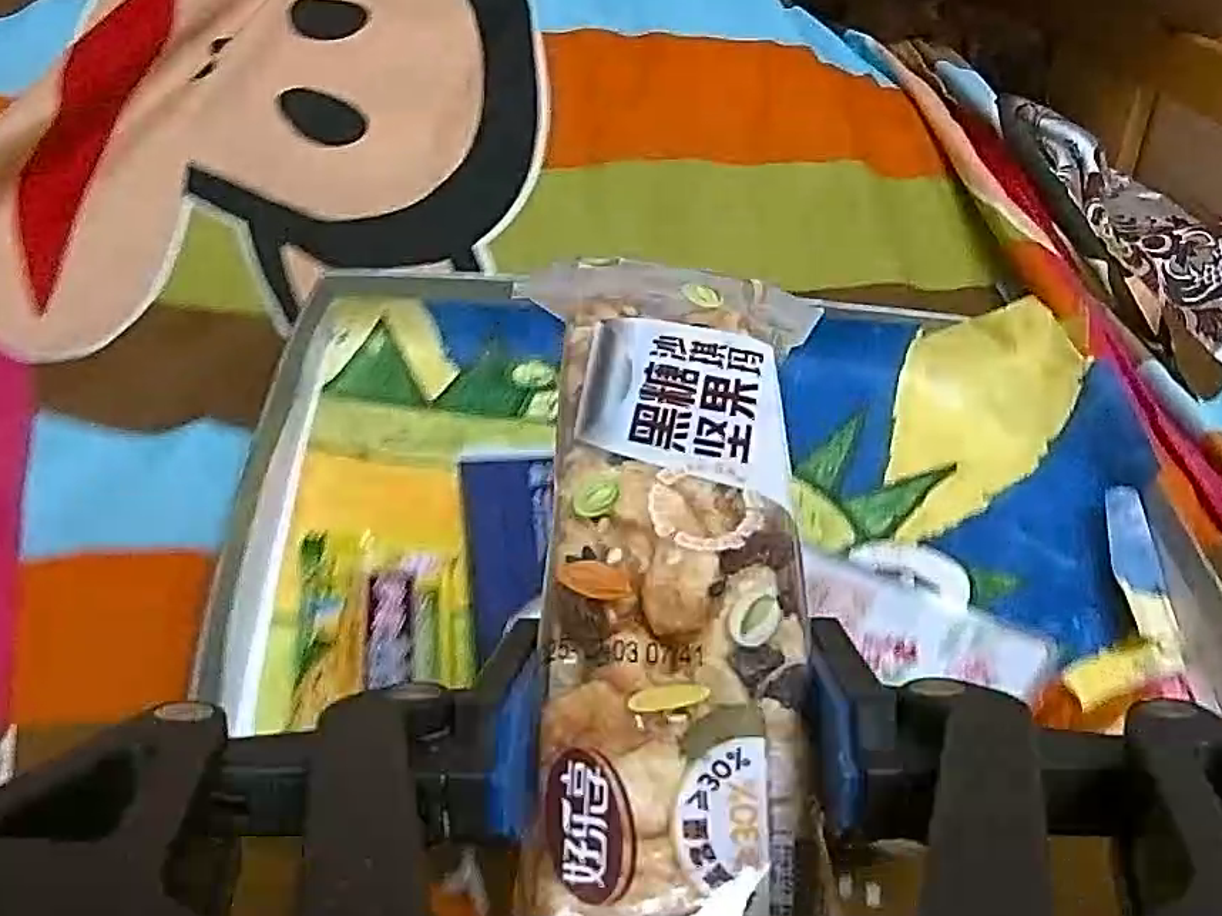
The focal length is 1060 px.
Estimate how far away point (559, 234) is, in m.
0.511
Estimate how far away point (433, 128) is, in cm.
51.6
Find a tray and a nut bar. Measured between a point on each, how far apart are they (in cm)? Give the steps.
Tray: pixel (245, 526), depth ≈ 33.9 cm
Nut bar: pixel (667, 599), depth ≈ 13.6 cm
Offset across the image ≈ 14.7 cm
Depth offset = 33.9 - 13.6 = 20.3 cm
Distance = √(offset across the image² + depth offset²) = √(14.7² + 20.3²) = 25.1 cm
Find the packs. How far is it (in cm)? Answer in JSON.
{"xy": [380, 614], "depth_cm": 33.9}
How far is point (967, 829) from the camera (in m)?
0.075
